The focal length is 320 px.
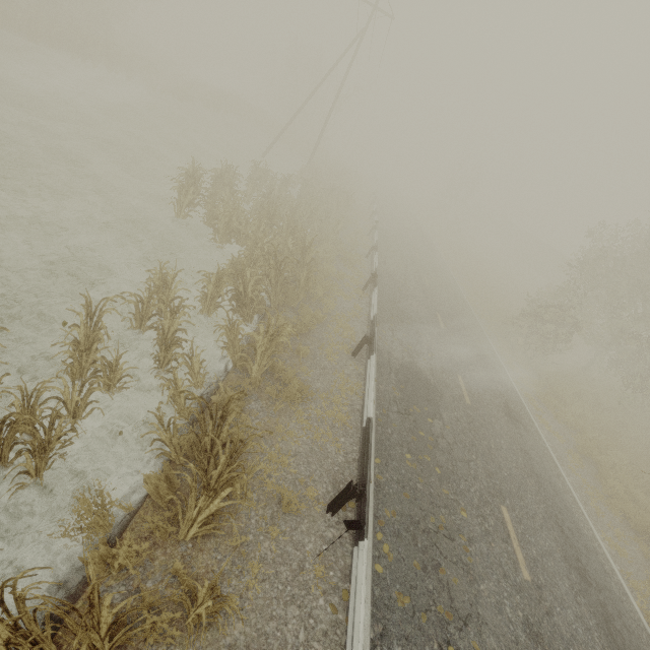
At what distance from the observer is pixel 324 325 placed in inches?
430

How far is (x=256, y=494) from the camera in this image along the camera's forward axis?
5.54 m

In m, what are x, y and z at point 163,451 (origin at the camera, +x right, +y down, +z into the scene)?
(-2.84, 2.22, 5.70)

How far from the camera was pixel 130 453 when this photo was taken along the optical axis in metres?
5.62

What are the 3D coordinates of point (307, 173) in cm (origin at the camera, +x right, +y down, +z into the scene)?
(-143, -1225, 2622)

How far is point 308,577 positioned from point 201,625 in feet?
5.24

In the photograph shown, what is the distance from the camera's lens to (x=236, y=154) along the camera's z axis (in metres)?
24.6

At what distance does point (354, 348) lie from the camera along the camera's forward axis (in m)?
10.2

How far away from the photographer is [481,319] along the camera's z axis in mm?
20781

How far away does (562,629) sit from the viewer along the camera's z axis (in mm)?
6070

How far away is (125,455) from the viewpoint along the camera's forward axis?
18.3 ft

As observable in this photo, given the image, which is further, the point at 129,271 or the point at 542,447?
the point at 542,447

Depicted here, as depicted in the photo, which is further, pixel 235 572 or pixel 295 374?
pixel 295 374

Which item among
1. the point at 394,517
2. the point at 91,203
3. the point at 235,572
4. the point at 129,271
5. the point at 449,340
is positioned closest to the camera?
the point at 235,572

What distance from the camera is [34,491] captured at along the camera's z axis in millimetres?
4691

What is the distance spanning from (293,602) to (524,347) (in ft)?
59.0

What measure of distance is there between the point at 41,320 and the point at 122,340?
1.53 meters

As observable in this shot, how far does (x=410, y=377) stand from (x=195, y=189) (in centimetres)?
1036

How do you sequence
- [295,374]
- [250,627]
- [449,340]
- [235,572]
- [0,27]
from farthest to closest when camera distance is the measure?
[0,27], [449,340], [295,374], [235,572], [250,627]

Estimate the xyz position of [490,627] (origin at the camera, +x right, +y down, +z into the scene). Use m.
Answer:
(2.77, 5.07, 5.46)

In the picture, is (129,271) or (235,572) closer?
(235,572)

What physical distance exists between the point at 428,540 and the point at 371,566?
4.76 feet
